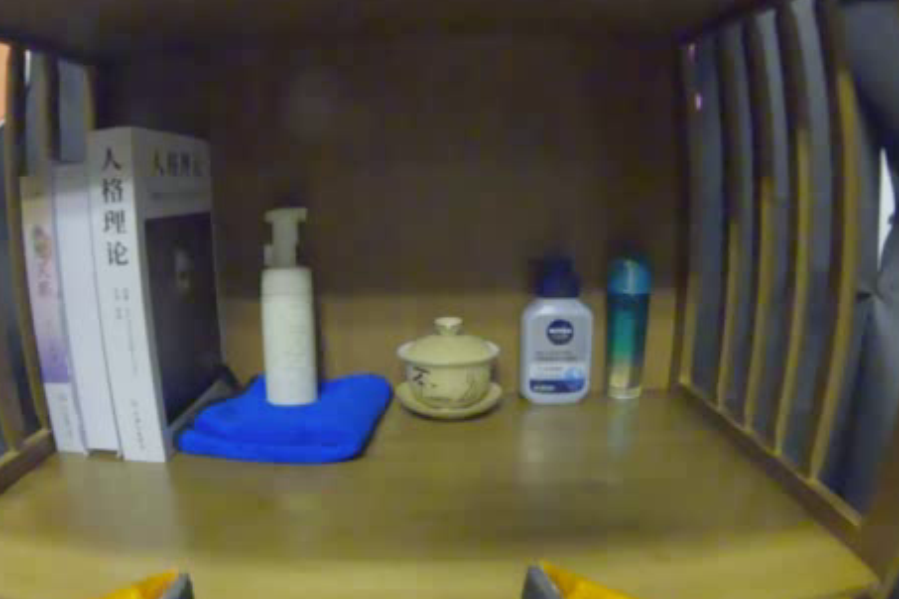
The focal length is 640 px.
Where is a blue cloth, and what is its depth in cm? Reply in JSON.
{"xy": [243, 431], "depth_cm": 46.4}
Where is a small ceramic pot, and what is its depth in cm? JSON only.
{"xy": [445, 361], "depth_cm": 50.0}
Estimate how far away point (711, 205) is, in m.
0.47
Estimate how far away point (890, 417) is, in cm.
65.7
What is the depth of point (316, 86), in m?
0.53
